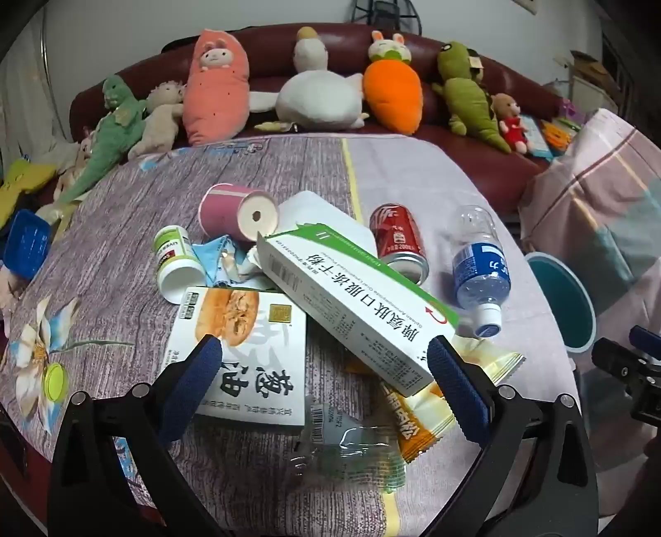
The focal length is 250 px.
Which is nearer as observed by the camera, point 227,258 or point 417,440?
point 417,440

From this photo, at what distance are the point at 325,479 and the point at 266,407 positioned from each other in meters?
0.073

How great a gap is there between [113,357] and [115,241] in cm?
23.1

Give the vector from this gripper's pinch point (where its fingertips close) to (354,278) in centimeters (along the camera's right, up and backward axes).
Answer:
(2.1, 2.8, -4.1)

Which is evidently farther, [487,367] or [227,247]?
[227,247]

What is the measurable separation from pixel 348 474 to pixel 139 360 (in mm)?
220

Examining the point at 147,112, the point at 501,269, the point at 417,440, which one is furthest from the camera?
the point at 147,112

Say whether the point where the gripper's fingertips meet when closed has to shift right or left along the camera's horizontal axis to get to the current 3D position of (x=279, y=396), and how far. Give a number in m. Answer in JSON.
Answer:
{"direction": "left", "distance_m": 0.026}

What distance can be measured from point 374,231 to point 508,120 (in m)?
1.228

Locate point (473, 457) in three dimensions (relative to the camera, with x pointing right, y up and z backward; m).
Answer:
(0.129, -0.163, -0.144)

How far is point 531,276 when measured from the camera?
27.7cm

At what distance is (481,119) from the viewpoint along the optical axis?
0.711 metres

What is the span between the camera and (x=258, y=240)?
0.184 meters

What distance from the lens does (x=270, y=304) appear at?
180 millimetres

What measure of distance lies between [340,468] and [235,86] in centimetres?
103.3

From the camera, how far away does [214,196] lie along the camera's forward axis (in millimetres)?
262

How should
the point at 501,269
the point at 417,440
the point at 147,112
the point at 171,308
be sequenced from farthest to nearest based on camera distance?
the point at 147,112 > the point at 171,308 > the point at 501,269 > the point at 417,440

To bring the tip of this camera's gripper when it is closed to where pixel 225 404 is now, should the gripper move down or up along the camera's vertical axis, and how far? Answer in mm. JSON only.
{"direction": "down", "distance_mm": 46}

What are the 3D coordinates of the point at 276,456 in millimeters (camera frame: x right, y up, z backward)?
(-36, -143, -152)

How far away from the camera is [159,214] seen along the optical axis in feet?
1.192

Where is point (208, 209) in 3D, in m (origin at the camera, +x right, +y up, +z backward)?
(-0.131, 0.068, -0.263)

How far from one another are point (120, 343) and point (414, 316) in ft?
0.963

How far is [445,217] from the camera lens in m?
0.349

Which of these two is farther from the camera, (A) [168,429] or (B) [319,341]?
(B) [319,341]

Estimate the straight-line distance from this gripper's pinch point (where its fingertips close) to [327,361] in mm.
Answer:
94

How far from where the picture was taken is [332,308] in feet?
0.515

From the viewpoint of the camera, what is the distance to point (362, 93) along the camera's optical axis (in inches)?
32.15
